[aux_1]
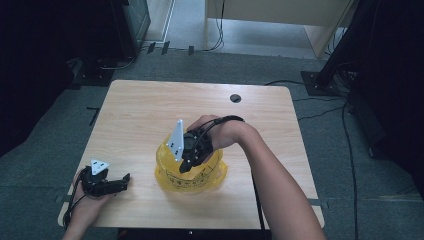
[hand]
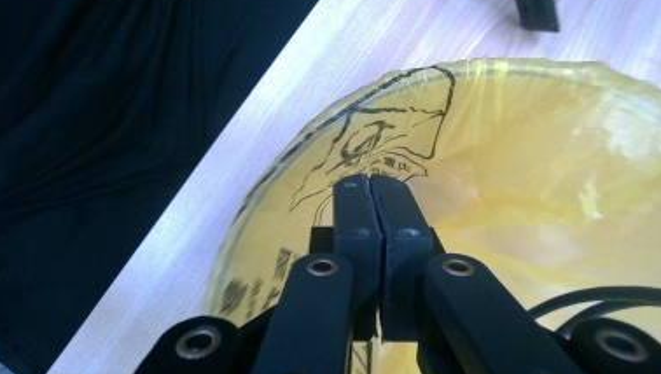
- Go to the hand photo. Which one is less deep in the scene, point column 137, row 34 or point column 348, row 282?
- point column 348, row 282
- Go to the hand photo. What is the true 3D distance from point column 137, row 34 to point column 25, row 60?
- roughly 8.8 centimeters
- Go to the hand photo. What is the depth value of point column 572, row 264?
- roughly 24.8 centimeters
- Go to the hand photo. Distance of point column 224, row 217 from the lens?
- roughly 26.3 centimeters
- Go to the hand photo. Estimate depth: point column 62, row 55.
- roughly 30.6 centimeters
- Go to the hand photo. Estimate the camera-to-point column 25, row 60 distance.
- roughly 29.2 centimeters
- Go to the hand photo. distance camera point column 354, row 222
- roughly 8.7 centimeters
